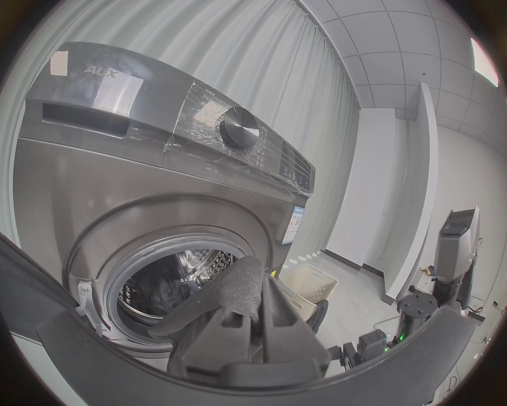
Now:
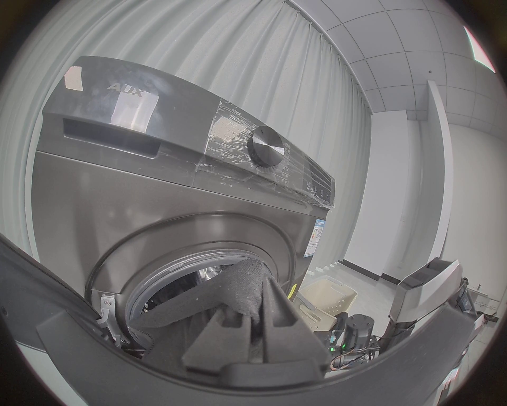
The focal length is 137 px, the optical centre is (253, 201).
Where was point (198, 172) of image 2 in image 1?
[167, 152]
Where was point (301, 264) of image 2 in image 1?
[280, 252]
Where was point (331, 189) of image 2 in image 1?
[310, 176]
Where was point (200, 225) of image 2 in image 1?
[173, 207]
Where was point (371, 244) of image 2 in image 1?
[352, 235]
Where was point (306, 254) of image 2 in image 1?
[284, 241]
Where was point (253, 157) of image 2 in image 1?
[225, 138]
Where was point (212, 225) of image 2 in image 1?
[183, 207]
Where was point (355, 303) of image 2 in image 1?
[336, 291]
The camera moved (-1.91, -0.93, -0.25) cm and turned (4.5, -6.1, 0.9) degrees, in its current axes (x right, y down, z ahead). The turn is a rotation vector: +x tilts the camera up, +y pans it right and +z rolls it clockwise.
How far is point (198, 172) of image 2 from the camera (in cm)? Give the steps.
Same point in image 1: (167, 152)
Lens distortion: too large to triangulate
Depth by eye ≈ 15.0 cm
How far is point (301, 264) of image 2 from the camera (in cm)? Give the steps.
Same point in image 1: (280, 252)
Lens distortion: too large to triangulate
Depth by eye ≈ 35.6 cm
